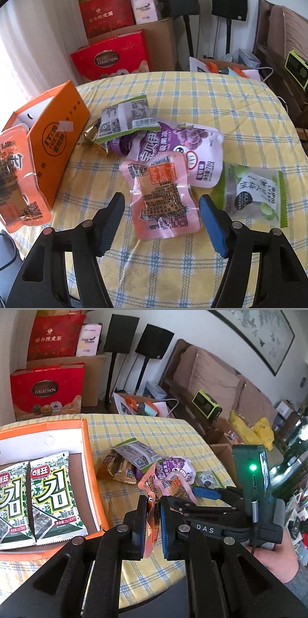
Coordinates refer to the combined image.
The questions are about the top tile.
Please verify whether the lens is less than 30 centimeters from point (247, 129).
Yes.
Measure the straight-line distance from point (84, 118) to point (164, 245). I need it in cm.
21.3 centimeters.
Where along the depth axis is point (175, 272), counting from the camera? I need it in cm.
9.6 centimeters.
